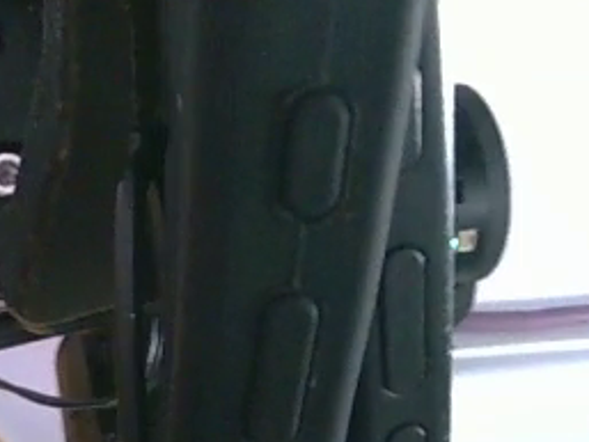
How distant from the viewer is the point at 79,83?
0.095 metres

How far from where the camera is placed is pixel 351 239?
6.4cm

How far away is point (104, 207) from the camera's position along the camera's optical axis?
0.112 m

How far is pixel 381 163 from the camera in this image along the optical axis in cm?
6.3

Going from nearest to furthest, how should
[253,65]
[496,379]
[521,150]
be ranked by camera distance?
[253,65], [496,379], [521,150]

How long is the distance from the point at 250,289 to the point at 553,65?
0.638 metres

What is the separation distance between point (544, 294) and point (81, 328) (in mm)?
631

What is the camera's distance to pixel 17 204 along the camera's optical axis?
11.7 cm

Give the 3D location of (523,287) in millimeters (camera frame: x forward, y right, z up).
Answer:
(721, 170, -52)

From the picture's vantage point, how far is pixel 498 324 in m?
0.324

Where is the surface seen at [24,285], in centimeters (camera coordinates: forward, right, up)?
(12.2, -3.8, -0.9)

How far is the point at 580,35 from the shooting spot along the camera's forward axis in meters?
0.664

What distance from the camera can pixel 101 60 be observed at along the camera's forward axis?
9.4cm

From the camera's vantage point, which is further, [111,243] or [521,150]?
[521,150]

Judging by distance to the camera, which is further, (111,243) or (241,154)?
(111,243)

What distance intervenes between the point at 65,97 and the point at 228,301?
43 mm

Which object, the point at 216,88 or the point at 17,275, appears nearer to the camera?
the point at 216,88

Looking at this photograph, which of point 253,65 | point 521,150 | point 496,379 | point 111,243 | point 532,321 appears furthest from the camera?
point 521,150

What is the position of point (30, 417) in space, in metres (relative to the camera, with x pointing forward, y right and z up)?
(0.708, -0.215, -0.161)

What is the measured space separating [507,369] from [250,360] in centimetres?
25.6

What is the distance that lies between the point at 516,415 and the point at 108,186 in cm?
23.2

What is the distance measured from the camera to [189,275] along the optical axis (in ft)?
0.210
